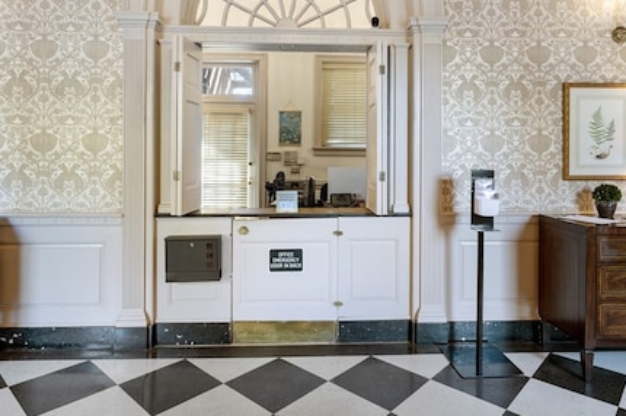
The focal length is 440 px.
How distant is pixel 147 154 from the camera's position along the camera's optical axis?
3.20 metres

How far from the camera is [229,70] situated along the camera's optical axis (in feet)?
20.9

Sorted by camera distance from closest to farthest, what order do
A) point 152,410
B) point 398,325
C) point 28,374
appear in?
point 152,410, point 28,374, point 398,325

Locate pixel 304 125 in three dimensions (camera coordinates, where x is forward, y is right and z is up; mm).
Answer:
(6455, -111, 1217)

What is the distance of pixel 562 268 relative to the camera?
117 inches

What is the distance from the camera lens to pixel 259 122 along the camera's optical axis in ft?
20.7

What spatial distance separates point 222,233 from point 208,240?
0.13 metres

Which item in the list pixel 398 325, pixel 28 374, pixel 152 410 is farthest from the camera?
pixel 398 325

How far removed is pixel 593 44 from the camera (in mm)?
3250

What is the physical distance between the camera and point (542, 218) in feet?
10.7

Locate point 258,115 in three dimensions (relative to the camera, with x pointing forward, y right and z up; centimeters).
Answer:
(631, -78, 133)

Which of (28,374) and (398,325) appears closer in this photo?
(28,374)

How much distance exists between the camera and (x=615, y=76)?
3263 mm

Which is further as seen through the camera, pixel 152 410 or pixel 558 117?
pixel 558 117

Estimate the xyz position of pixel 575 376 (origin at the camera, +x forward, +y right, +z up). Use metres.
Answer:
(2.77, 1.65, -1.05)

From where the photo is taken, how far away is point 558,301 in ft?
9.95

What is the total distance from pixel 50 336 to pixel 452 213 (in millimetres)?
3064

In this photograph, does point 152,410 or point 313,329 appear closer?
point 152,410

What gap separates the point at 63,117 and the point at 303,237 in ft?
6.39

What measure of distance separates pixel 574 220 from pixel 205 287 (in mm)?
2605

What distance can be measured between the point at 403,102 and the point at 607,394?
2.26m

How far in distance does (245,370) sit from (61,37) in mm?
2667

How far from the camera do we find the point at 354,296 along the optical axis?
3.32 m
